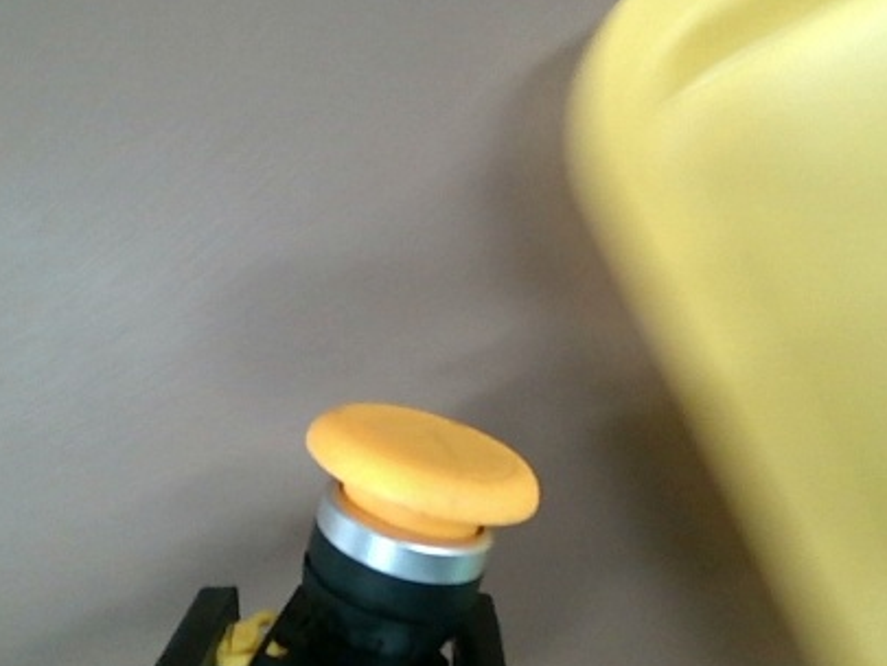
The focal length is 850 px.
[request] If you measured the orange-yellow capped button with a tape, what would you get along its longest side?
(A) 4.0 centimetres
(B) 2.9 centimetres
[reply] A
[request] From where this photo was taken, how far away is the orange-yellow capped button?
(A) 6.6 centimetres
(B) 3.2 centimetres
(C) 13.7 centimetres
(D) 1.5 centimetres
[reply] C
